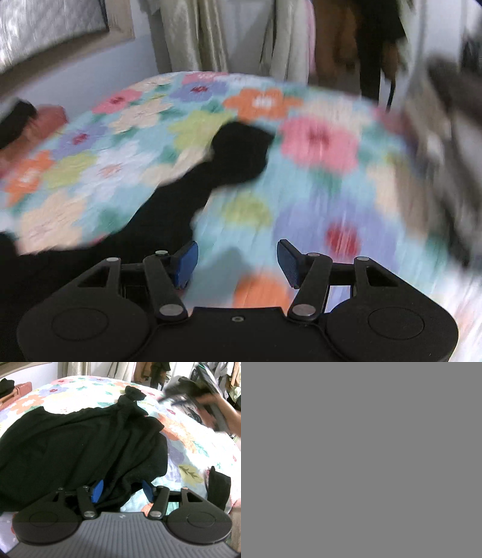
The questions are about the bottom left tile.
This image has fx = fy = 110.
Query: Could you estimate how much farther the spot at 32,404 is from the camera than the spot at 102,504?
a: 7.3 cm b: 15.9 cm
Result: b
Query: What's the z-distance of the floral bedspread at 188,440 from the camera?
a: 31.4 cm b: 8.0 cm c: 62.1 cm d: 15.8 cm
Result: a
Query: Has the spot at 63,383 got more than 97 cm of space between it and the camera?
a: No b: Yes
Result: a
Query: I want to know how far the spot at 145,458 is from the camera.
a: 9.3 cm b: 20.3 cm c: 13.7 cm d: 29.9 cm
Result: b
Query: Does the spot at 149,373 or the spot at 185,372 sit farther from the camera?
a: the spot at 185,372 b: the spot at 149,373
Result: a
Query: Find the distance between the spot at 157,417 and the camera.
a: 36.5 cm b: 53.0 cm
Result: a
